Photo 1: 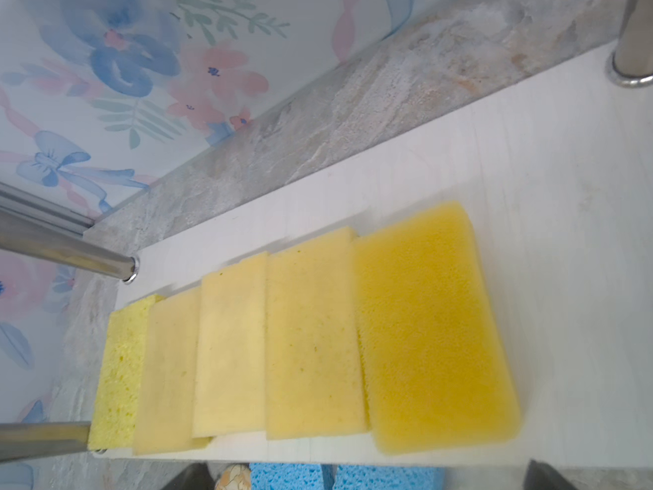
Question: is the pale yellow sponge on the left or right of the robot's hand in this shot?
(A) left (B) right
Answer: (B)

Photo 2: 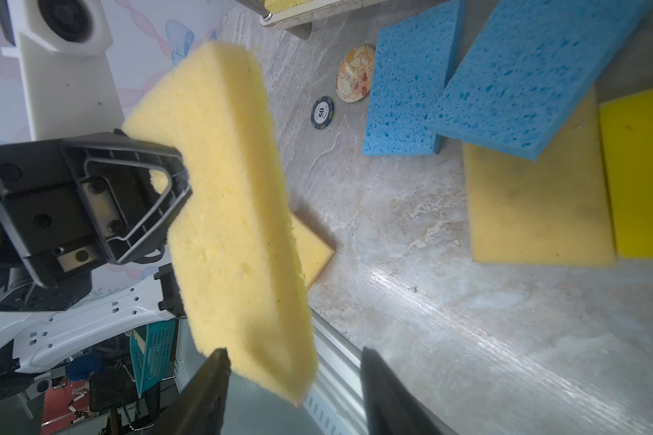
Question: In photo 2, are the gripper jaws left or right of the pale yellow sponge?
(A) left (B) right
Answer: (B)

